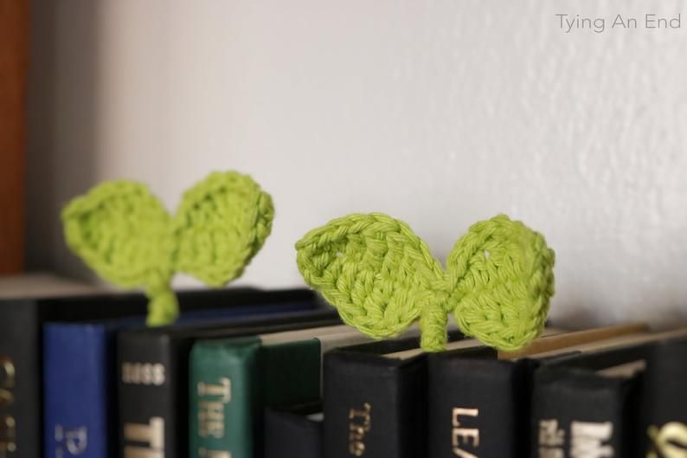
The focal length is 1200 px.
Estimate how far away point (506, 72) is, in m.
0.534
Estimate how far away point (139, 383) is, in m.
0.436
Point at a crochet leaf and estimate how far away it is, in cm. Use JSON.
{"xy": [369, 271], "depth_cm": 42.5}
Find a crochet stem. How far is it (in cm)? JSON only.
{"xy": [433, 328], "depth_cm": 41.4}
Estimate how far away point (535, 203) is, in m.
0.526
